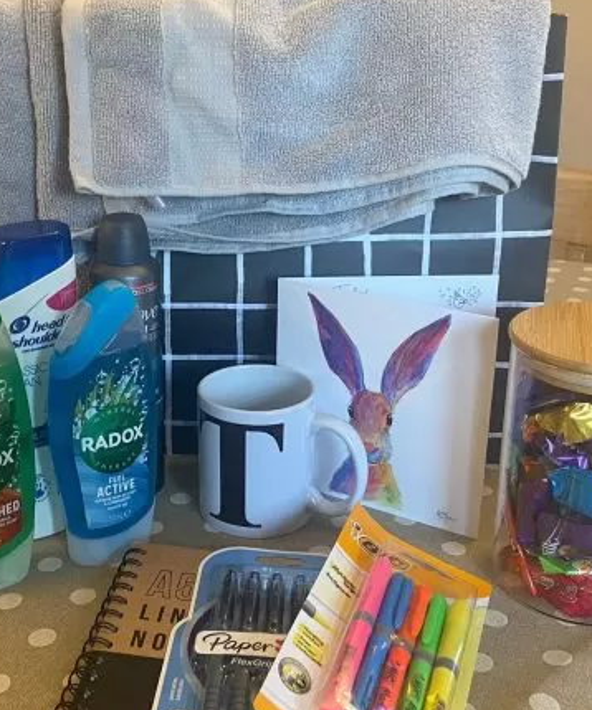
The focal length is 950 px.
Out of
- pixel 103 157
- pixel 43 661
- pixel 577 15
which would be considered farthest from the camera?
pixel 577 15

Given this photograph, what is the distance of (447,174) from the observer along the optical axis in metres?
0.64

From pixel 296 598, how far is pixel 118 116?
1.11 feet

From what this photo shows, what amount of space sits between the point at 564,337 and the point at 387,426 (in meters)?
0.16

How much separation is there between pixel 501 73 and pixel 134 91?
246mm

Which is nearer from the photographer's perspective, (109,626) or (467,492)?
(109,626)

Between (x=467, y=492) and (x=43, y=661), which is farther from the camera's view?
(x=467, y=492)

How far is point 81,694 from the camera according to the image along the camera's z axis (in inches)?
20.0

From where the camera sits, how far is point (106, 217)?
2.10 feet

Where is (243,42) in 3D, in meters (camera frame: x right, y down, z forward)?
(-0.03, -0.21, 0.63)

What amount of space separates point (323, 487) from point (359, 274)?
16 cm

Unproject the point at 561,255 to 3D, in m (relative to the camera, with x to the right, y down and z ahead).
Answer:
(0.36, -0.14, 1.31)

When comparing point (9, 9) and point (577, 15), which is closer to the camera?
point (9, 9)

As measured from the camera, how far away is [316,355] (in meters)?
0.70

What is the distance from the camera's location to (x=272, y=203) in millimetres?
663

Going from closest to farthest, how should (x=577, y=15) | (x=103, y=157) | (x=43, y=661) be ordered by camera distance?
1. (x=43, y=661)
2. (x=103, y=157)
3. (x=577, y=15)

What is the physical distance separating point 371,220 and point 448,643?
0.29 metres

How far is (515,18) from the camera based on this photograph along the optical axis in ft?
2.09

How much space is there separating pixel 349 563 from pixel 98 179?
1.00ft

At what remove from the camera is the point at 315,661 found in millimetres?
512

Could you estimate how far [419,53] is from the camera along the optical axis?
62 centimetres

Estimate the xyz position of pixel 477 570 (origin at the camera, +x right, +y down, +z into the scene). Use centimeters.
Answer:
(12, 14, 64)

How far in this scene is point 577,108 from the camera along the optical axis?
1.56 m
